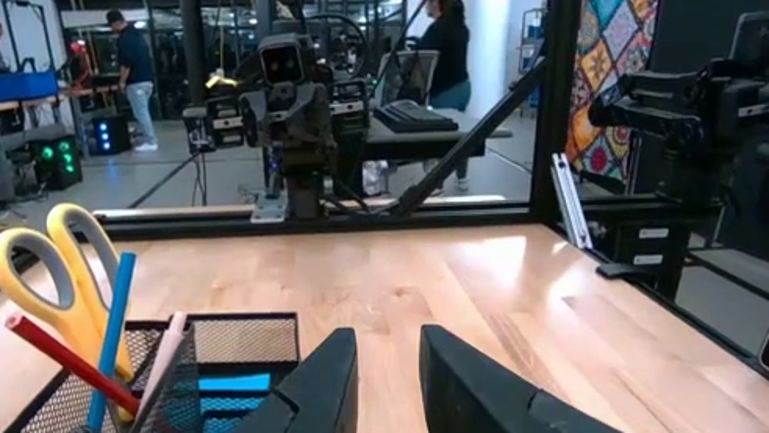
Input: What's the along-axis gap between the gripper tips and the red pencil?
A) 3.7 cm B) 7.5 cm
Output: B
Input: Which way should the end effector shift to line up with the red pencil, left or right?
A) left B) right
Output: A
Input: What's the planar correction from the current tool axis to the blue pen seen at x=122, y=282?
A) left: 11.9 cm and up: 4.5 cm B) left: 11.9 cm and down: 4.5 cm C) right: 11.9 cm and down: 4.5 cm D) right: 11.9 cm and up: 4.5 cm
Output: B
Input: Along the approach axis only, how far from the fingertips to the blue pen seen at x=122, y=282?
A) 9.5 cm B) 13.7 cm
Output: B
